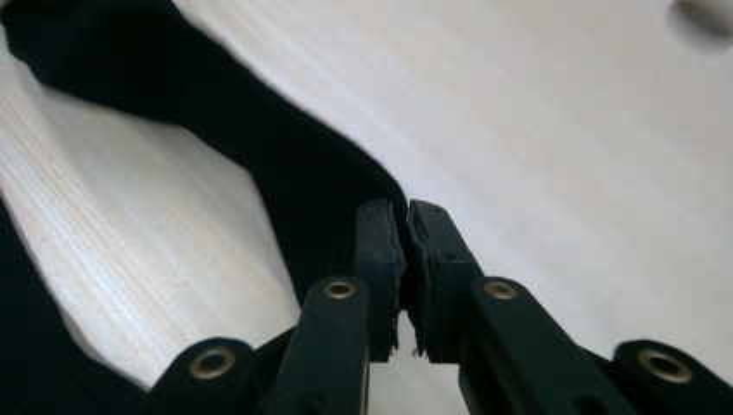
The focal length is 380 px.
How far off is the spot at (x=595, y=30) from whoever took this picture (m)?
Somewhere near 0.223 m.
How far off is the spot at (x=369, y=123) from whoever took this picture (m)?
Somewhere near 0.190 m.
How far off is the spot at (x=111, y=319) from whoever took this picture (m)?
Somewhere near 0.152 m.
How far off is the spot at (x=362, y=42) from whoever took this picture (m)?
Somewhere near 0.207 m.
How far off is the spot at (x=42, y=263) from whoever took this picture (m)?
Somewhere near 0.157 m.
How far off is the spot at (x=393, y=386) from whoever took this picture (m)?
Somewhere near 0.152 m.
